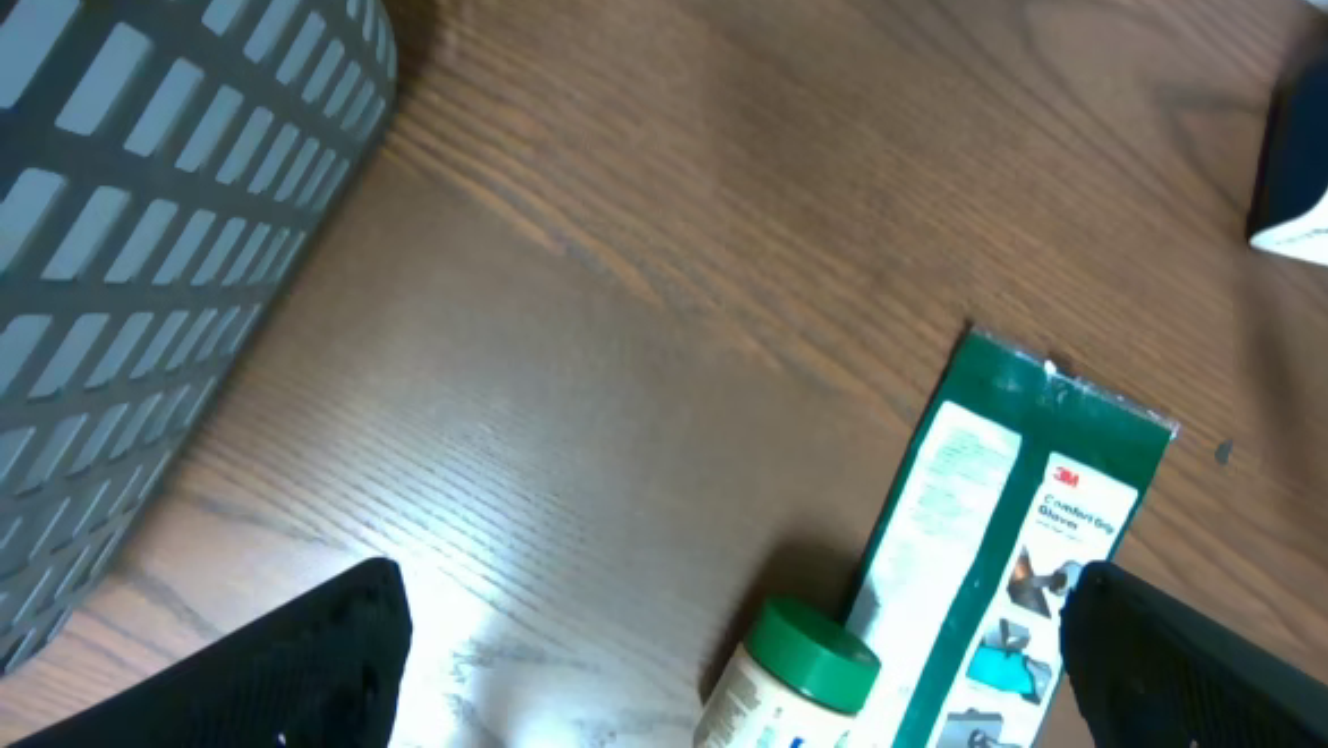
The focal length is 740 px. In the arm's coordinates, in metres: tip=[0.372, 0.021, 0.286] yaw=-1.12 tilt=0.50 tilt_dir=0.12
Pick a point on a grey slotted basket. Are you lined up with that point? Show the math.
Grey slotted basket: pixel (198, 53)
Going straight down, the gripper lands at: (628, 412)
Gap right in the image ≈ -0.119 m
Gap up in the image ≈ 0.108 m
Image right, in the arm's axes = (cos(yaw), sin(yaw)) = (cos(-1.12), sin(-1.12)) = (0.436, -0.900)
Image up, in the arm's axes = (-sin(yaw), cos(yaw)) = (0.900, 0.436)
Move = gap right × image right + gap up × image up = -0.119 × (0.436, -0.900) + 0.108 × (0.900, 0.436) = (0.045, 0.154) m
New position = tip + move = (0.372, 0.021) + (0.045, 0.154) = (0.417, 0.175) m
Distance to move = √(0.045² + 0.154²) = 0.160 m
Lined up (within 0.02 m)? 0.160 ≥ 0.02, so no
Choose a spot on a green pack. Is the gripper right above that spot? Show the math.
Green pack: pixel (1034, 452)
Going straight down, the gripper lands at: (628, 412)
Gap right in the image ≈ 0.224 m
Gap up in the image ≈ -0.022 m
Image right, in the arm's axes = (cos(yaw), sin(yaw)) = (cos(-1.12), sin(-1.12)) = (0.436, -0.900)
Image up, in the arm's axes = (-sin(yaw), cos(yaw)) = (0.900, 0.436)
Move = gap right × image right + gap up × image up = 0.224 × (0.436, -0.900) + (-0.022) × (0.900, 0.436) = (0.078, -0.211) m
New position = tip + move = (0.372, 0.021) + (0.078, -0.211) = (0.450, -0.190) m
Distance to move = √(0.078² + (-0.211)²) = 0.225 m
Lined up (within 0.02 m)? 0.225 ≥ 0.02, so no
